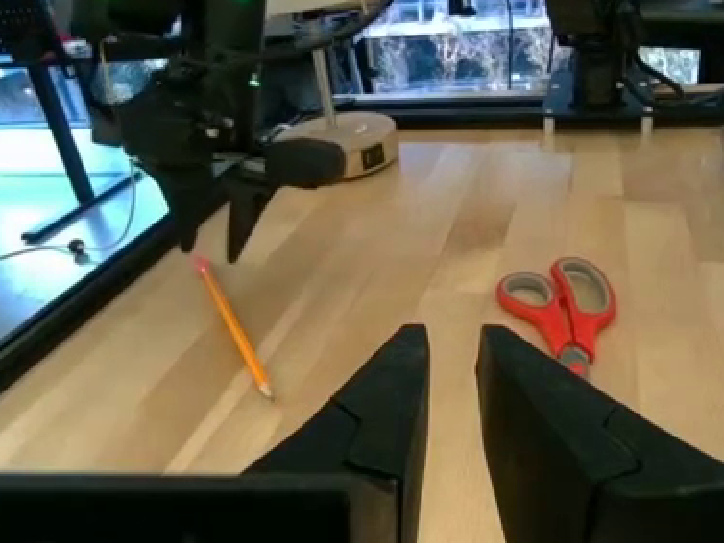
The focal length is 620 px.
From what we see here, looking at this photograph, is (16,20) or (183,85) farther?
(16,20)

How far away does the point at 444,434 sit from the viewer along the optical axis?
32.4 cm

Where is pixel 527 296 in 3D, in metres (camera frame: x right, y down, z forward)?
(0.114, 0.017, 0.423)

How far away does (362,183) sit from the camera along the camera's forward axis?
0.637m

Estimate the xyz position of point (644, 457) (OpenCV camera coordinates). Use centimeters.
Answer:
(2.8, 1.9, 6.1)

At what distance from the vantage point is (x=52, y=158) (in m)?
3.608

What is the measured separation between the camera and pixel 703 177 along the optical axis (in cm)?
55.0

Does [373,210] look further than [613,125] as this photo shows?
No

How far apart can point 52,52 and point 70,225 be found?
0.874m

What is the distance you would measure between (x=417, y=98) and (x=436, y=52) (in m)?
2.121

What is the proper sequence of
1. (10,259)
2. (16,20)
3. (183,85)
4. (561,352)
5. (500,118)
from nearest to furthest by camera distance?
(561,352) < (183,85) < (500,118) < (16,20) < (10,259)

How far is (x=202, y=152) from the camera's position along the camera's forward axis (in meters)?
0.416

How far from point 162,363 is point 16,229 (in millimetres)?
2773

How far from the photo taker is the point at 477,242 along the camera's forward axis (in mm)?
500

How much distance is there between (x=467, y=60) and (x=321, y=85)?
231.5 centimetres

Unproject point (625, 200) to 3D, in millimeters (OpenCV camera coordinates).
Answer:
(232, -63, 532)

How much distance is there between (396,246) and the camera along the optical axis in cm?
51.1

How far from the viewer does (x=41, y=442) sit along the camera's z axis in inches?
14.19

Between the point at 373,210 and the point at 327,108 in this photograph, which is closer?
the point at 373,210

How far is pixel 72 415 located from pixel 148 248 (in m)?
0.195

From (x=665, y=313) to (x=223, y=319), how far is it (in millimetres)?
297

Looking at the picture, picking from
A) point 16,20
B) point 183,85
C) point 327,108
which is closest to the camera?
point 183,85

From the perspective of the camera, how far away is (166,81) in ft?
1.318
